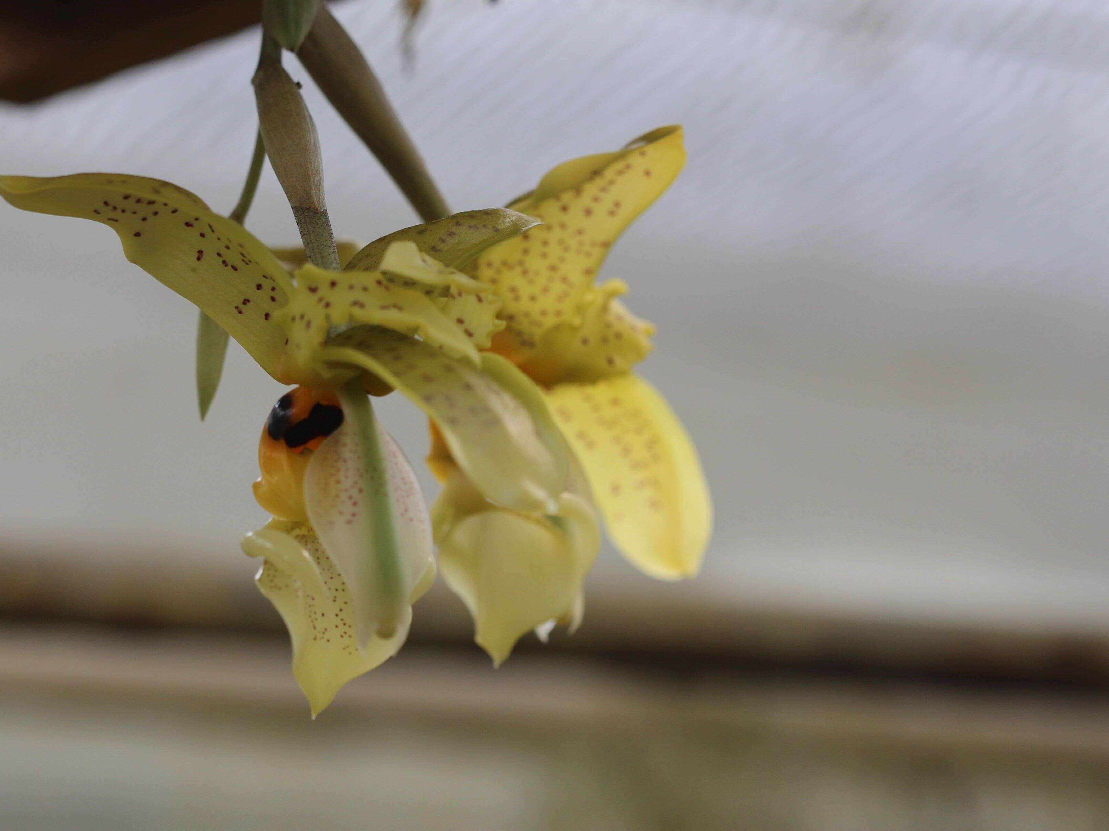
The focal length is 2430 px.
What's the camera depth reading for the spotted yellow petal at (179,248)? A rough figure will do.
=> 50 centimetres
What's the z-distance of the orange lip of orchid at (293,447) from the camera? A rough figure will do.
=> 49 centimetres
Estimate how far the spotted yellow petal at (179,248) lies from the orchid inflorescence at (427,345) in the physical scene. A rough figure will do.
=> 6 centimetres
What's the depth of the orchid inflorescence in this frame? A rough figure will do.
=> 49 centimetres
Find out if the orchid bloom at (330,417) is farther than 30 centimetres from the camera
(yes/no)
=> yes
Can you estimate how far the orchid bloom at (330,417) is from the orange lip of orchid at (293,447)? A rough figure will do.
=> 1 centimetre
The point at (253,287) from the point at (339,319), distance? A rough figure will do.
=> 3 centimetres
